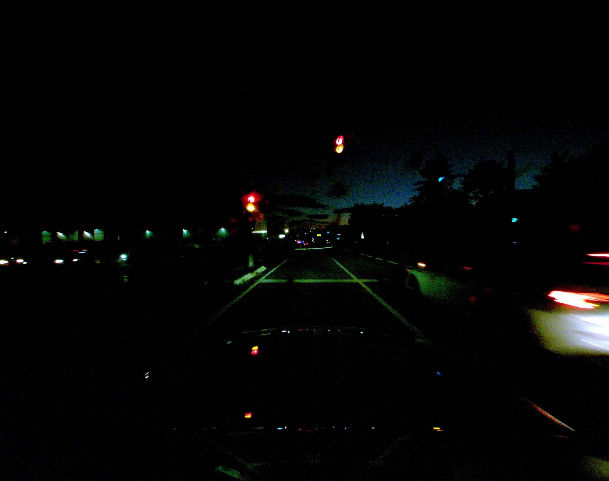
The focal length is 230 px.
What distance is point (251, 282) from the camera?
817 centimetres

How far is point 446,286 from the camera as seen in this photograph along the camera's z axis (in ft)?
13.9

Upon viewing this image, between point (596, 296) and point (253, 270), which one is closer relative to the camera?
point (596, 296)

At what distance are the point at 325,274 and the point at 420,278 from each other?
5.07 metres

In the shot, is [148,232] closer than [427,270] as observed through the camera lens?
No

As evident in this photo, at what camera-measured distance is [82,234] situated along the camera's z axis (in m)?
78.0

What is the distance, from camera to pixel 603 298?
2328 mm

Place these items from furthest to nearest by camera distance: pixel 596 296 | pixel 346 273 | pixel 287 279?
pixel 346 273 → pixel 287 279 → pixel 596 296

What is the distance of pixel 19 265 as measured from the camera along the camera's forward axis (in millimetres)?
22611

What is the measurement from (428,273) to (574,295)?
8.15 feet

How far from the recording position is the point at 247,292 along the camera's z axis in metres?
6.58

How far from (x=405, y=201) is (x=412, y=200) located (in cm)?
169

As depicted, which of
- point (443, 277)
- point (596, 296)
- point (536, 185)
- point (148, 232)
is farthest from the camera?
point (148, 232)

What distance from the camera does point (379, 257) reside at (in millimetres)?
18426

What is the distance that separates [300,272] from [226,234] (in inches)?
2431

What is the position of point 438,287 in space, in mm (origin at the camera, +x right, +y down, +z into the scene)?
(2555, 934, 4491)

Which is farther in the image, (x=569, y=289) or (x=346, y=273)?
(x=346, y=273)

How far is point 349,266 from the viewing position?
12.8m

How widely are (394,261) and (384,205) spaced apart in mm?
53707

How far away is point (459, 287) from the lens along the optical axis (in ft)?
12.8

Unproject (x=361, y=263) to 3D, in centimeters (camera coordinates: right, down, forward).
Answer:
(325, 150, 1414)

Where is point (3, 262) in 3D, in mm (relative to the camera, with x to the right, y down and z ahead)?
(-29470, 2192, 21993)

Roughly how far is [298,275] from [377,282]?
326 cm
